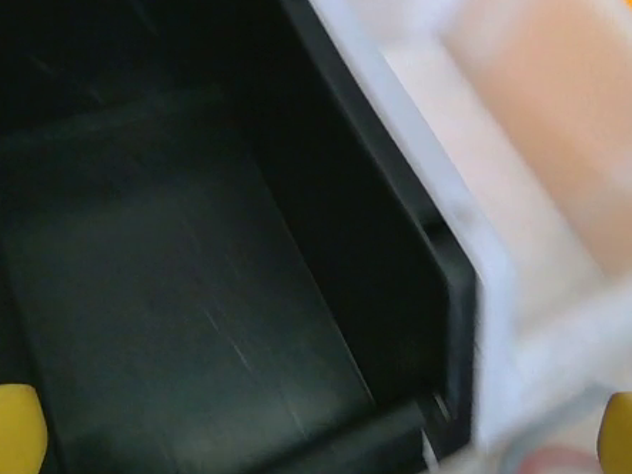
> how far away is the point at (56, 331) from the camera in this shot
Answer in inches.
7.3 in
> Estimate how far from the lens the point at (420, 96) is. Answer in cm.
26.7 cm
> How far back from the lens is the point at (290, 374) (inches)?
7.8 in
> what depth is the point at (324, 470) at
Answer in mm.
148 mm
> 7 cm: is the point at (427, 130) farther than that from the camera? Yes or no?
yes
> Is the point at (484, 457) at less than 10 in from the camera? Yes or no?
yes
